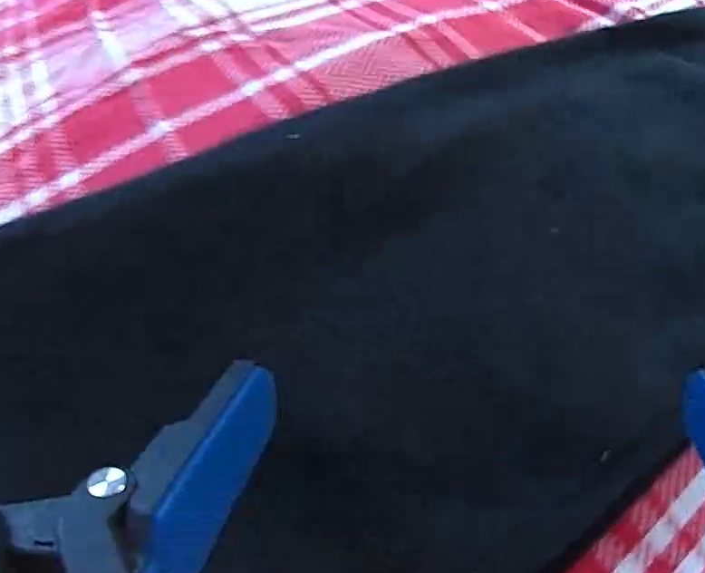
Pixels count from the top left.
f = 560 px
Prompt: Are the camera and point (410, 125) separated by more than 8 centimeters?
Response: yes

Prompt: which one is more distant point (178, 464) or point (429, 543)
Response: point (429, 543)

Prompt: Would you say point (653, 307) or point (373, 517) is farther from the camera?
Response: point (653, 307)

